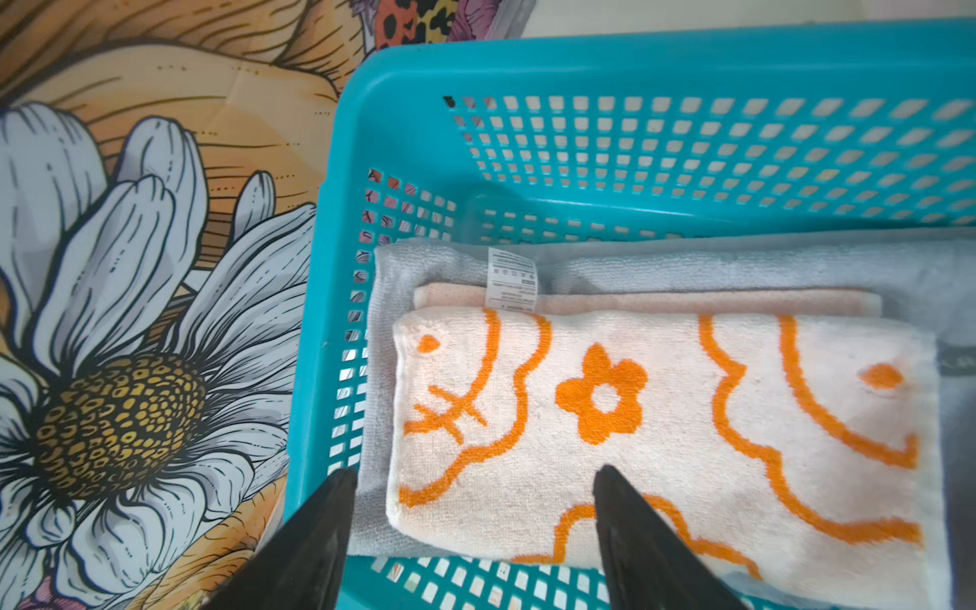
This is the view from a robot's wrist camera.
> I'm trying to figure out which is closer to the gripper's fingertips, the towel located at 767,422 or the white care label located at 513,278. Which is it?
The white care label
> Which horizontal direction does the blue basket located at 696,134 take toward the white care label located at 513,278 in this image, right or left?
Left
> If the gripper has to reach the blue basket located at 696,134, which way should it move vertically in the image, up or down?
Up
